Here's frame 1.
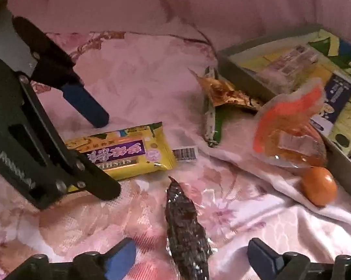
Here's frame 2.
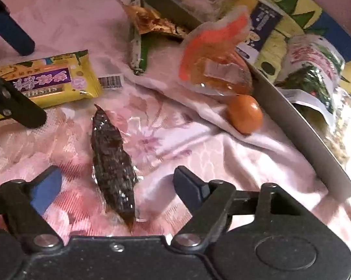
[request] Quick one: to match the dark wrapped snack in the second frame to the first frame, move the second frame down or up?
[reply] down
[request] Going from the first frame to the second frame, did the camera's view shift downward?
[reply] yes
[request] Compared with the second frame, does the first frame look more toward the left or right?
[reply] left
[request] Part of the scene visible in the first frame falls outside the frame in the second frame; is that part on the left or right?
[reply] left
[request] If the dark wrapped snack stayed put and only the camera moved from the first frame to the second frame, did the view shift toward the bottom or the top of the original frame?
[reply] the bottom
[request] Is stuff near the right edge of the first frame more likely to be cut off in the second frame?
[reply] no
